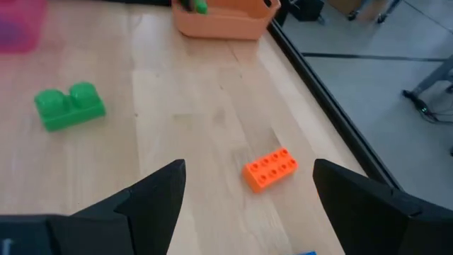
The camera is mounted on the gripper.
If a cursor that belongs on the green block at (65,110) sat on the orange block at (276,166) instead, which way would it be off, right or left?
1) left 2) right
2
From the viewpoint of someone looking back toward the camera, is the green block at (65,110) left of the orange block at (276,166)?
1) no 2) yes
1
